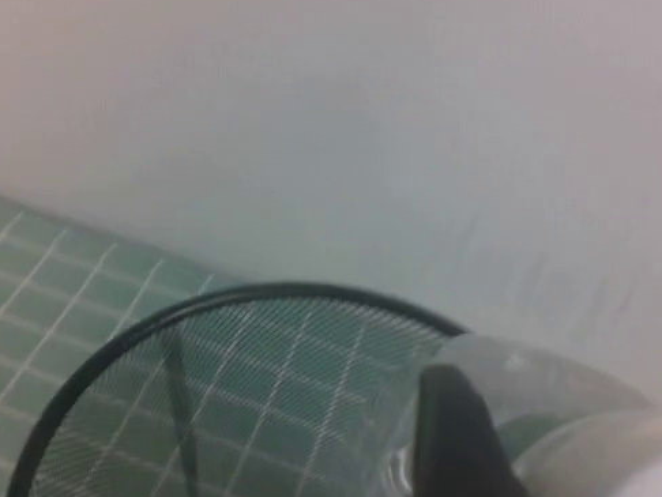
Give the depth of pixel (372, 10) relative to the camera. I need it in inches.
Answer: 18 inches
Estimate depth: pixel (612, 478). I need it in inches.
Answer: 3 inches
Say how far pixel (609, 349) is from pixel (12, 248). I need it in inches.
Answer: 21 inches
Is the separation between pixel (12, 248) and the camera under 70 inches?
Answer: yep
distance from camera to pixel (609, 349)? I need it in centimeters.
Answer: 59 centimeters
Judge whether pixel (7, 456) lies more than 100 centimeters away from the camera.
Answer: nope
